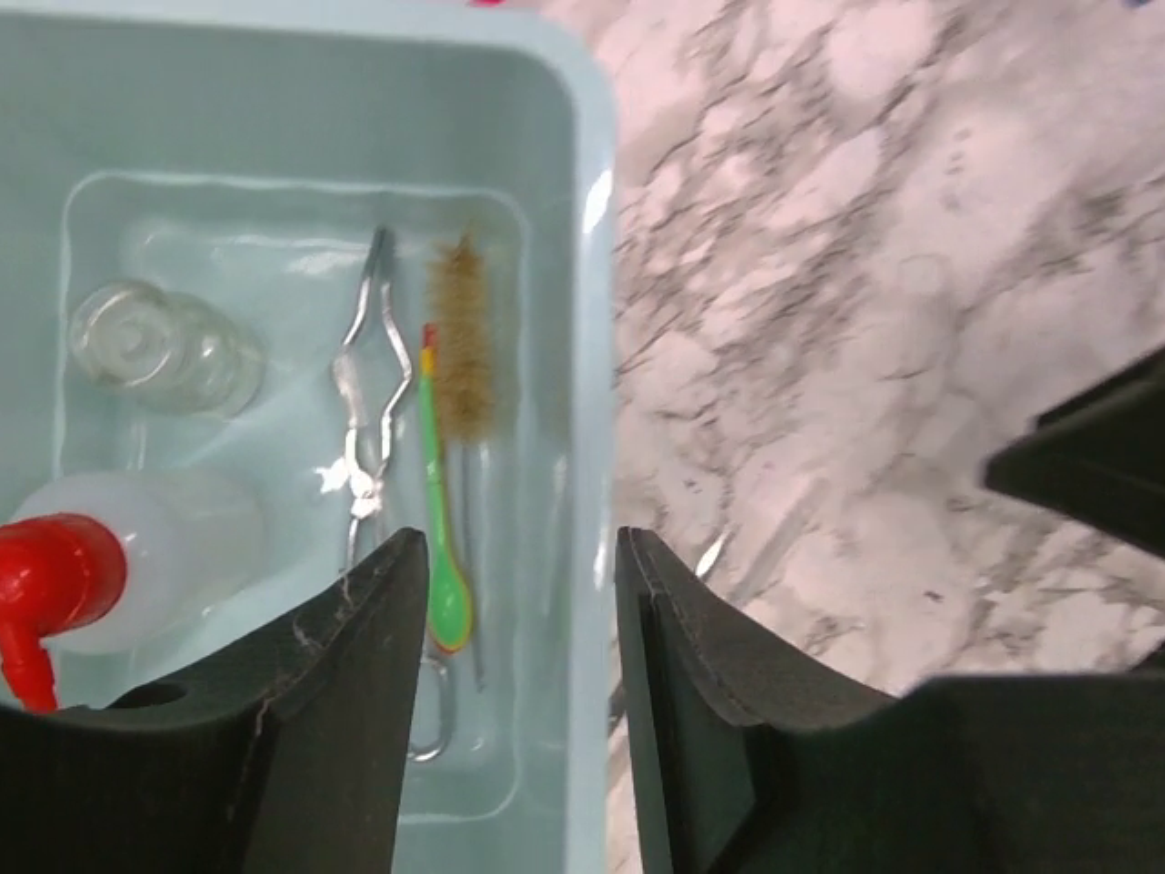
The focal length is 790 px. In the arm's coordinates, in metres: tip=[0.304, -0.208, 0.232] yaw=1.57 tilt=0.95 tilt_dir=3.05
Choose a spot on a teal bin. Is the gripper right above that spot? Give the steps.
Teal bin: pixel (44, 146)
Going straight down, the gripper lands at: (485, 523)
Error right in the image ≈ -0.156 m
Error up in the image ≈ 0.132 m
Image right, in the arm's axes = (cos(yaw), sin(yaw)) = (cos(1.57), sin(1.57)) = (0.001, 1.000)
Image up, in the arm's axes = (-sin(yaw), cos(yaw)) = (-1.000, 0.001)
Move = error right · image right + error up · image up = -0.156 · (0.001, 1.000) + 0.132 · (-1.000, 0.001) = (-0.132, -0.156) m
Goal = tip + move = (0.304, -0.208) + (-0.132, -0.156) = (0.172, -0.364) m
Length of the move = √((-0.132)² + (-0.156)²) = 0.204 m
Lined up (within 0.02 m)? 0.204 ≥ 0.02, so no
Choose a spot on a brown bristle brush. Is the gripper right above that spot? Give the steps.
Brown bristle brush: pixel (457, 277)
Going straight down, the gripper lands at: (485, 523)
Error right in the image ≈ -0.013 m
Error up in the image ≈ 0.109 m
Image right, in the arm's axes = (cos(yaw), sin(yaw)) = (cos(1.57), sin(1.57)) = (0.001, 1.000)
Image up, in the arm's axes = (-sin(yaw), cos(yaw)) = (-1.000, 0.001)
Move = error right · image right + error up · image up = -0.013 · (0.001, 1.000) + 0.109 · (-1.000, 0.001) = (-0.109, -0.013) m
Goal = tip + move = (0.304, -0.208) + (-0.109, -0.013) = (0.195, -0.221) m
Length of the move = √((-0.109)² + (-0.013)²) = 0.110 m
Lined up (within 0.02 m)? 0.110 ≥ 0.02, so no
